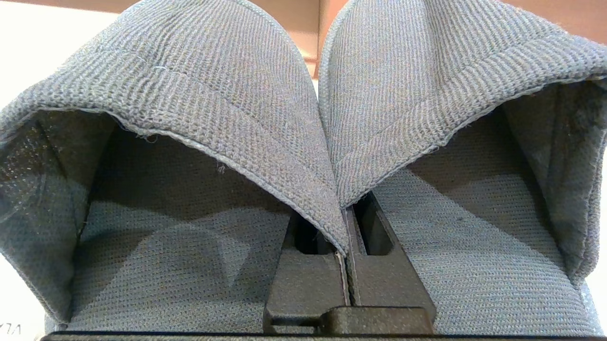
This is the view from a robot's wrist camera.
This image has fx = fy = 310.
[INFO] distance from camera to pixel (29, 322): 35.5 cm
